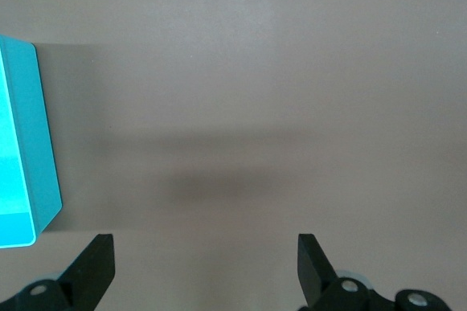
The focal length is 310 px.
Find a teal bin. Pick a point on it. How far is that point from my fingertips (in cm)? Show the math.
Where the fingertips would meet: pixel (207, 239), depth ≈ 16.4 cm
Teal bin: pixel (14, 200), depth ≈ 57.4 cm
Ahead = object depth − fingertip depth = 57.4 − 16.4 = 41.0 cm
Right of the fingertips ≈ -38.5 cm
Down from the fingertips ≈ 8.4 cm
Distance = √(ahead² + right² + down²) = √(41.0² + (-38.5)² + 8.4²) = 56.9 cm
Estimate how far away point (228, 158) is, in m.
0.567
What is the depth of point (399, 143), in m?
0.569
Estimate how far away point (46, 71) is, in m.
0.531
